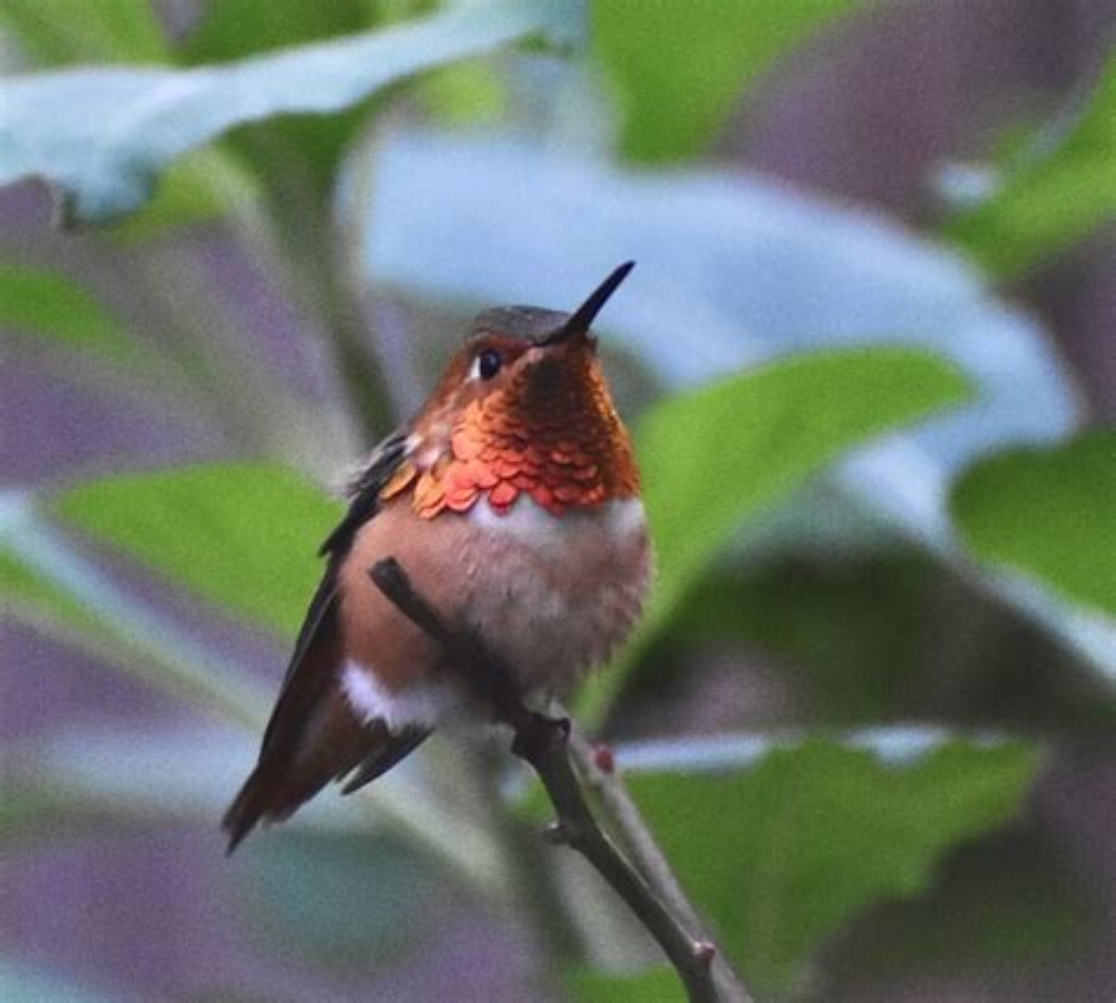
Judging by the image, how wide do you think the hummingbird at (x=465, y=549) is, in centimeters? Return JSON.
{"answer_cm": 3.2}
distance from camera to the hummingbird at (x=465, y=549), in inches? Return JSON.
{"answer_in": 13.9}
